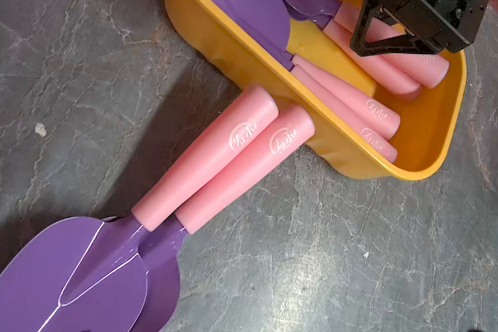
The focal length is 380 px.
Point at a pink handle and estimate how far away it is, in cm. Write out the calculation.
Position in the image: (249, 116)
Edges: (140, 223), (269, 95)
Span in pixels = √((269 − 140)² + (223 − 95)²) = 182 px
Real span ≈ 10.1 cm
Distance from the camera = focal length × real span ÷ span in pixels = 380 × 10.1 ÷ 182 = 21.1 cm
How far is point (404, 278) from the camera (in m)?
0.32
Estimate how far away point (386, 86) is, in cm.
34.2
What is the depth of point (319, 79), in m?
0.30
